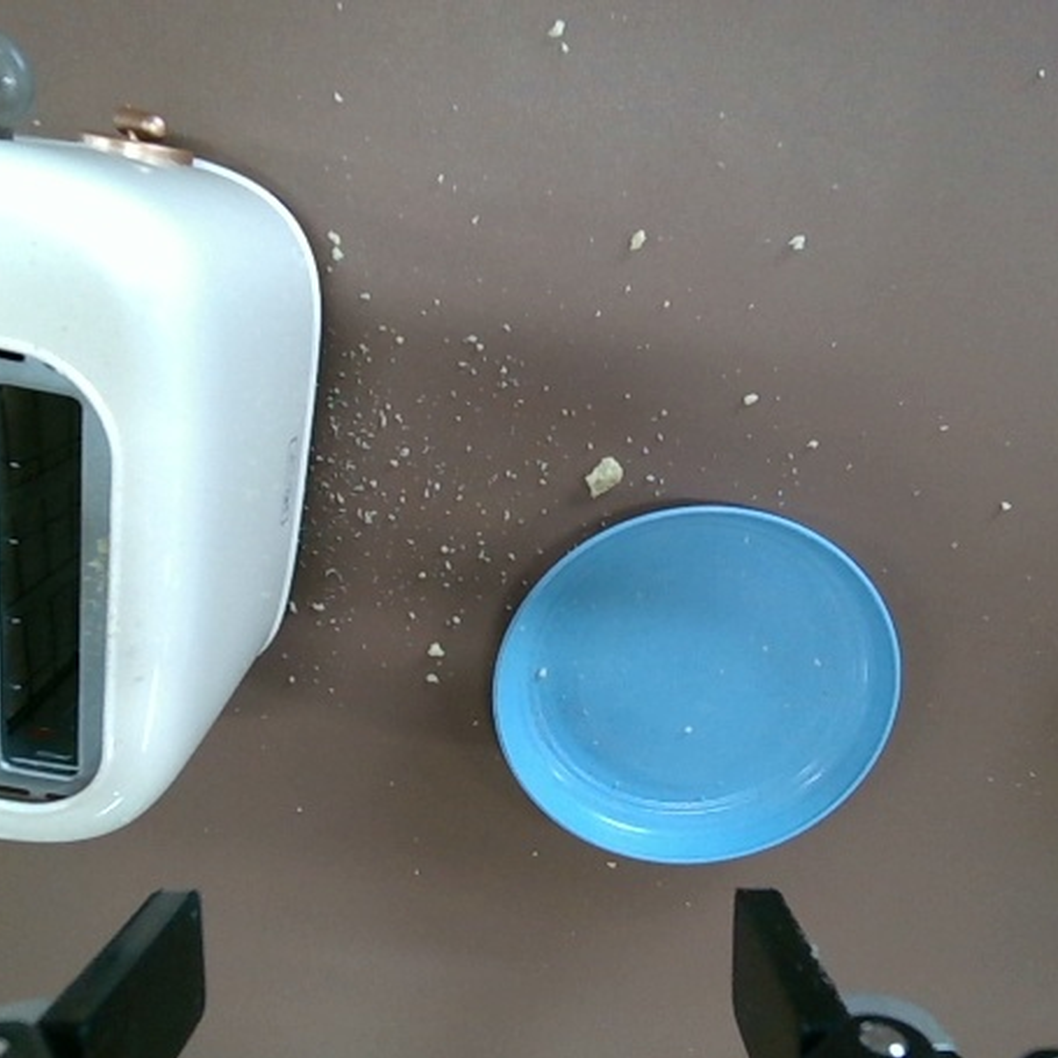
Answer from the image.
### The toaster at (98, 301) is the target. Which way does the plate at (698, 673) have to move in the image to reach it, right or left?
left

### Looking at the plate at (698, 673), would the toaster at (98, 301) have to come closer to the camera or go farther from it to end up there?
farther

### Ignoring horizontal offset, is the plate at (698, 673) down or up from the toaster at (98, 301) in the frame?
down

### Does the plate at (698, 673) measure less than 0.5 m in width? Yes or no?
Yes

